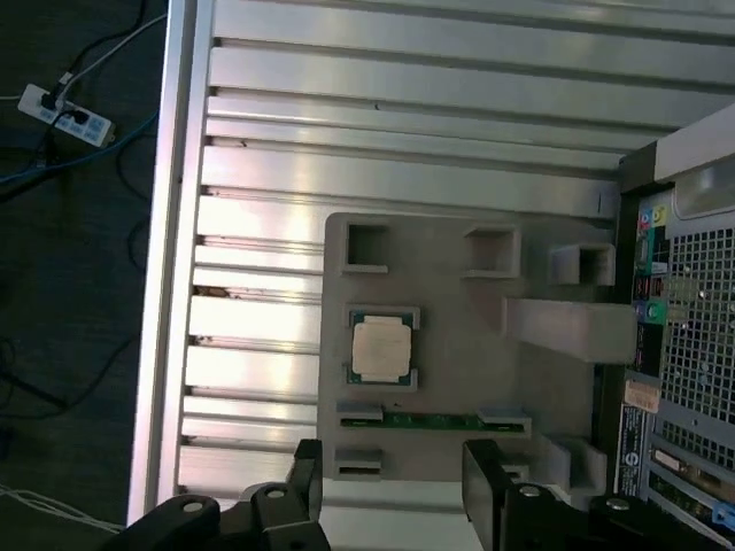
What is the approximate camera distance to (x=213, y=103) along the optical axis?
0.35 meters

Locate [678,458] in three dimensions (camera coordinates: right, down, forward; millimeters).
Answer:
(206, 116, 296)

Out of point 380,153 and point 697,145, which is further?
point 380,153

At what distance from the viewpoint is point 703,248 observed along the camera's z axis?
11.01 inches

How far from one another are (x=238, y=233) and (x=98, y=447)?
1.08 metres

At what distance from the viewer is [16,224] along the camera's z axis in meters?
1.13

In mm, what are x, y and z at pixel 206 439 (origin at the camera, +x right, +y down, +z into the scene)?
(-126, 124, 358)

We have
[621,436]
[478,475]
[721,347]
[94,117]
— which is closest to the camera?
[478,475]

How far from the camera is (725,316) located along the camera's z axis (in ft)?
0.85

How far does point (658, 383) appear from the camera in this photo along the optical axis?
1.006ft

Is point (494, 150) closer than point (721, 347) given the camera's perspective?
No

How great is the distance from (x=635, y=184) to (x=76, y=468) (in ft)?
4.44

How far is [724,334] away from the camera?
0.26m

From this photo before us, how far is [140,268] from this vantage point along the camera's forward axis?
1.14 metres

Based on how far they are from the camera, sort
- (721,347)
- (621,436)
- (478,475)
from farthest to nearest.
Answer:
(621,436) > (721,347) > (478,475)

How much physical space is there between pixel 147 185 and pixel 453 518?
1084 mm

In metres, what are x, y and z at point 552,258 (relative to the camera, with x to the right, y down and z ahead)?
(0.143, -0.018, 0.347)

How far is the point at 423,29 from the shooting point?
14.12 inches

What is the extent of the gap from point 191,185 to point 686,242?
35.3cm

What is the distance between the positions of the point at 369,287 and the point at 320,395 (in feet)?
0.30

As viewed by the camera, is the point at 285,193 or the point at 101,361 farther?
the point at 101,361

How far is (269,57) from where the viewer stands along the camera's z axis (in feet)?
1.17

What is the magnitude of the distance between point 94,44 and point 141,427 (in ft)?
3.87
